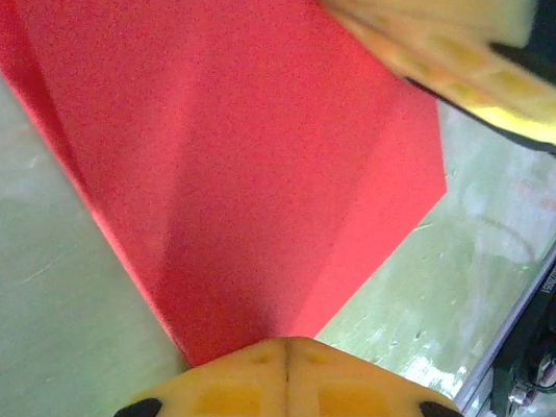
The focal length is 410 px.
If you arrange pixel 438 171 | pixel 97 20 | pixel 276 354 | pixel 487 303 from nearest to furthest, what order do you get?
pixel 97 20, pixel 276 354, pixel 438 171, pixel 487 303

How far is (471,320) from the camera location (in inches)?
7.95

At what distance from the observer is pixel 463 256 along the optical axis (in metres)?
0.174

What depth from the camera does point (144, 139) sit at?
6.3 centimetres

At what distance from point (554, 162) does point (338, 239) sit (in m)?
0.216

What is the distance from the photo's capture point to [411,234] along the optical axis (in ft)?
0.440

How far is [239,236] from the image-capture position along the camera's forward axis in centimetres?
8.1

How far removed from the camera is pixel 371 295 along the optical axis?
4.90 inches

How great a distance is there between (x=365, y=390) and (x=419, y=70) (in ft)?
0.216

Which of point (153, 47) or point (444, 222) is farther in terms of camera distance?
point (444, 222)

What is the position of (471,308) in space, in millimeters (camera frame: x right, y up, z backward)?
(94, -48, -197)

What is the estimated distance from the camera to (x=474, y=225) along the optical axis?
0.173 metres

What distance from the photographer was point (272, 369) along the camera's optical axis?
0.244 feet

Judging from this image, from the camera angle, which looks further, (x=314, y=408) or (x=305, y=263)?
(x=305, y=263)

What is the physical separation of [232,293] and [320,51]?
0.174ft

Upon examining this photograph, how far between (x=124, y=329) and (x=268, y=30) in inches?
2.28

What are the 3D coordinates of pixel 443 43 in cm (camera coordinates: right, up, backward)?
(2.7, 2.7, -6.5)

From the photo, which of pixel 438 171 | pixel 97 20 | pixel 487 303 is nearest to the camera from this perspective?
pixel 97 20

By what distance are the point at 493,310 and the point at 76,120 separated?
0.236 meters

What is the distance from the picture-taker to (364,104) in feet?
0.326

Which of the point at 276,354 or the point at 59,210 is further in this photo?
the point at 276,354

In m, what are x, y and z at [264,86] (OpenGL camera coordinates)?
(-0.002, 0.023, -0.077)

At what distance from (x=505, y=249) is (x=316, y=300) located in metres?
0.158
